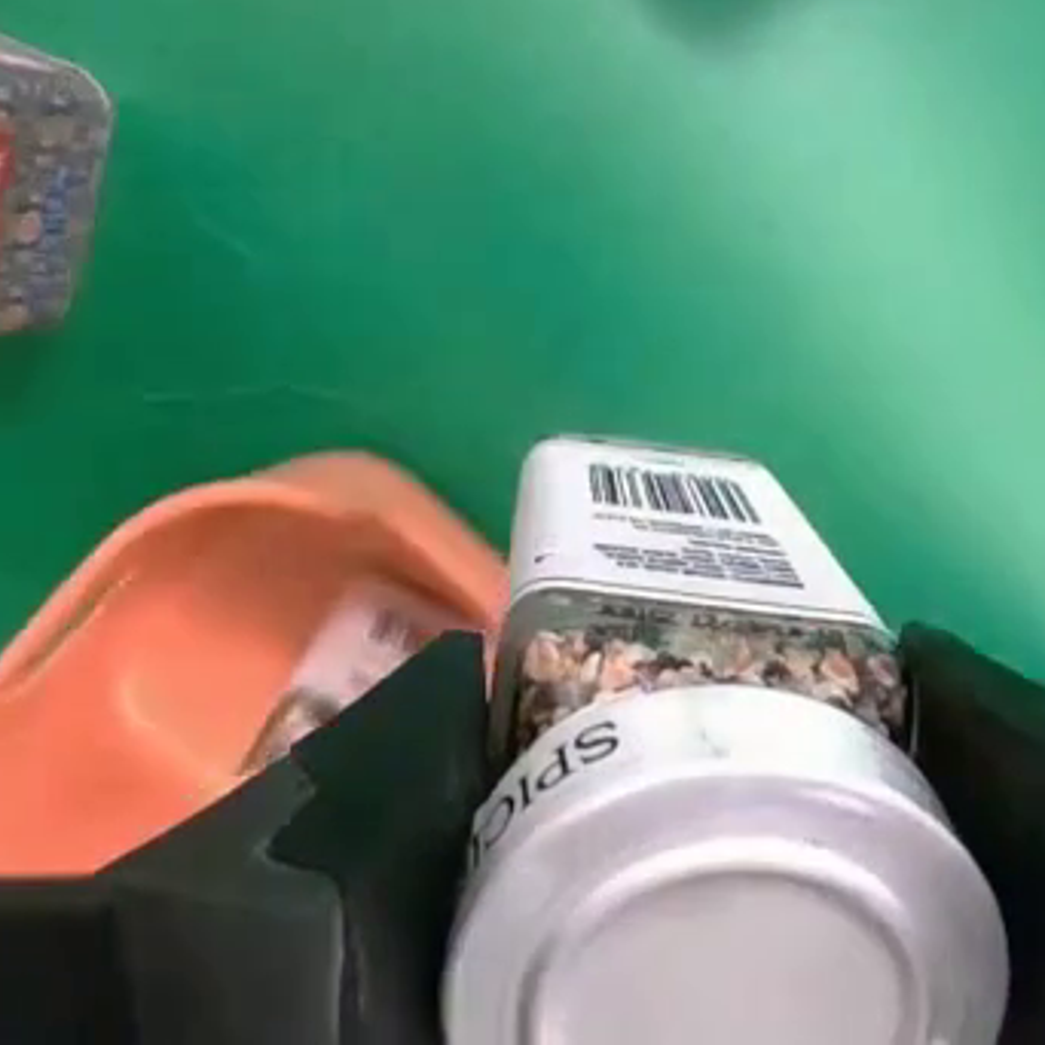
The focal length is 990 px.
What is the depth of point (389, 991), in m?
0.074
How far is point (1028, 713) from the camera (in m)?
0.081
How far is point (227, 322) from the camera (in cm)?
25.4
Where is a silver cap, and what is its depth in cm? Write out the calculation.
Location: (728, 893)
Endpoints: (472, 866), (973, 866)
Size in the image = 973 - 472 = 501 px
True size ≈ 3.8 cm
Distance from the camera = focal length × true size / size in the image = 990 × 3.8 / 501 = 7.5 cm
